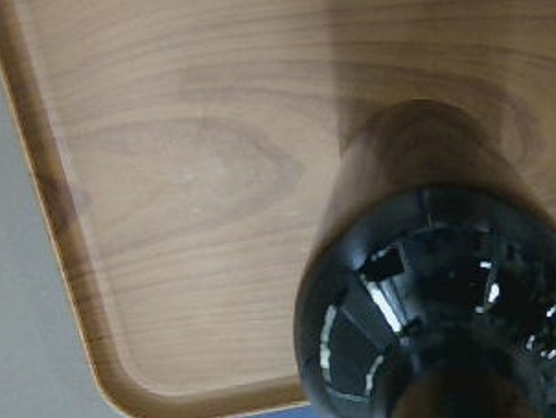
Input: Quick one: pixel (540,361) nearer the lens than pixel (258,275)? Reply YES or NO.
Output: YES
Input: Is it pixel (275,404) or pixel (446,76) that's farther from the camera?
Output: pixel (275,404)
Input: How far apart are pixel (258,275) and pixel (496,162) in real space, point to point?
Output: 15.1 centimetres
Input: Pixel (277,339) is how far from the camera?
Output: 38.2 centimetres
